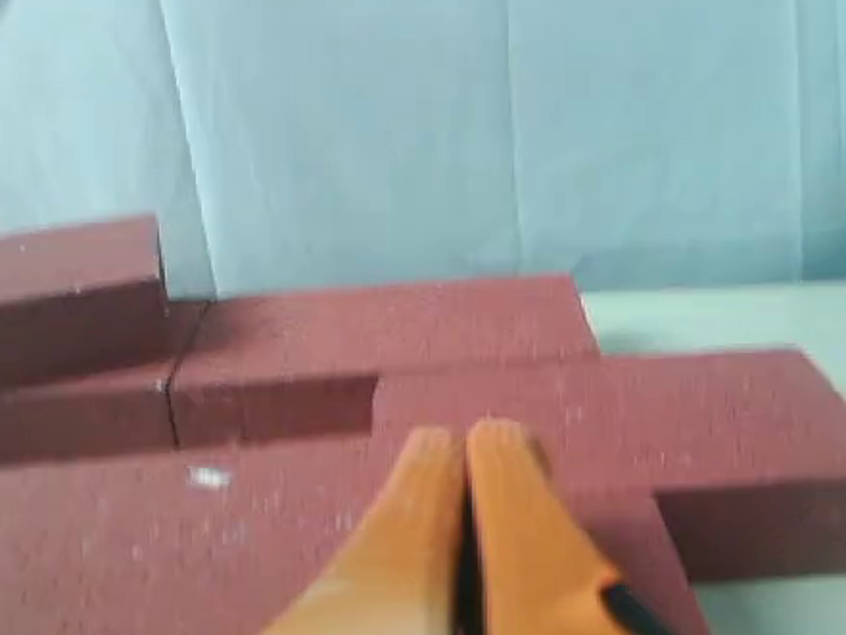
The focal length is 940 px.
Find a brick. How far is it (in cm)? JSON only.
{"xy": [282, 365], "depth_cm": 53.3}
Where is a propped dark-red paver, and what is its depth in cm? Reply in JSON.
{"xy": [6, 311], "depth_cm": 50.4}
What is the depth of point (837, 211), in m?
0.733
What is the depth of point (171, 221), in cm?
75.0
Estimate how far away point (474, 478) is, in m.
0.099
